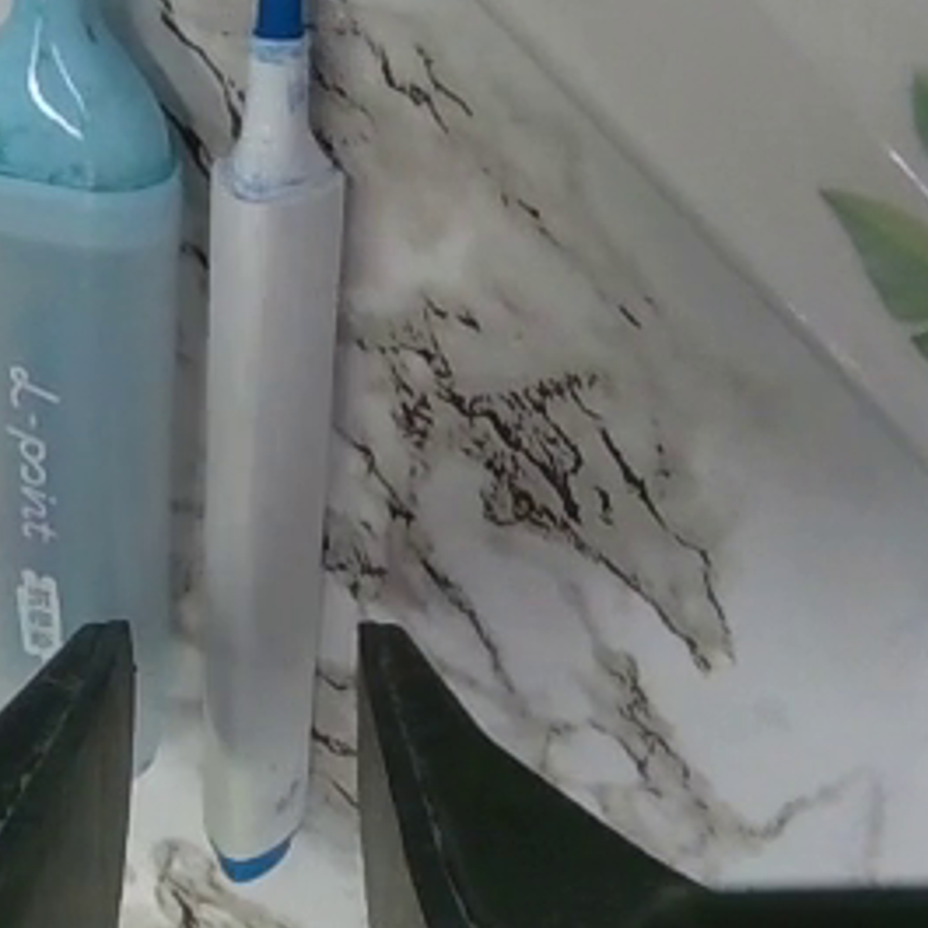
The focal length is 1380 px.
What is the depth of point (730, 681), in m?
0.152
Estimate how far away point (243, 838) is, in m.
0.169
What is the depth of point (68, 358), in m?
0.133
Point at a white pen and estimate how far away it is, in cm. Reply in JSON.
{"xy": [278, 194], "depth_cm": 12.5}
